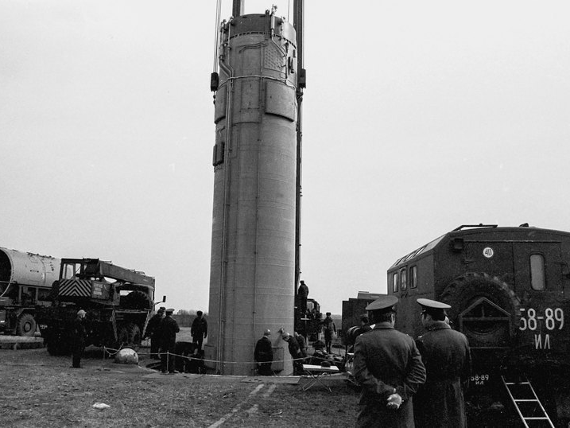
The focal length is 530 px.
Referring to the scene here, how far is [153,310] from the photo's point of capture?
25.1 metres

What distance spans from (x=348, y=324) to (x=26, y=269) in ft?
50.3

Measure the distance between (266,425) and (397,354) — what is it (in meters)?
4.45

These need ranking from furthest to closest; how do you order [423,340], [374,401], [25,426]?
[25,426]
[423,340]
[374,401]

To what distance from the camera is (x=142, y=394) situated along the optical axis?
11540 mm

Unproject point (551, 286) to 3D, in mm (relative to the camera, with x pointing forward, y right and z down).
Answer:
(9050, 4499, 1228)

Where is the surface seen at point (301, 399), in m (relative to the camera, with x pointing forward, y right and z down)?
(11.27, 0.35, 3.91)

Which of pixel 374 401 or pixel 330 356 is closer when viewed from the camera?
pixel 374 401

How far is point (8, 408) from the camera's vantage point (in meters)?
9.57

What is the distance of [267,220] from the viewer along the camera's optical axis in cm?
1858

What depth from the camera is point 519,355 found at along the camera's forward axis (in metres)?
8.49

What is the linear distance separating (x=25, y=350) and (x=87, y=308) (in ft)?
11.8

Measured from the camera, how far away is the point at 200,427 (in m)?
8.65

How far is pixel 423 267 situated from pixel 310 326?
51.4ft

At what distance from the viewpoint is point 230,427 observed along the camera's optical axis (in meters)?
8.62

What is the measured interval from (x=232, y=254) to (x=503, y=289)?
11.4 m

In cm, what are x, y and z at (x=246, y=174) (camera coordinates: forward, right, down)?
(1872, -134, -138)

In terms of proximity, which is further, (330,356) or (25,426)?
(330,356)

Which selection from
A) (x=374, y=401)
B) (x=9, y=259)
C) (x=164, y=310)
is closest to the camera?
(x=374, y=401)

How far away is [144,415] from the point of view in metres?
9.39

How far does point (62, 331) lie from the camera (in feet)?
62.8

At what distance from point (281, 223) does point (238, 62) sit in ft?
20.1
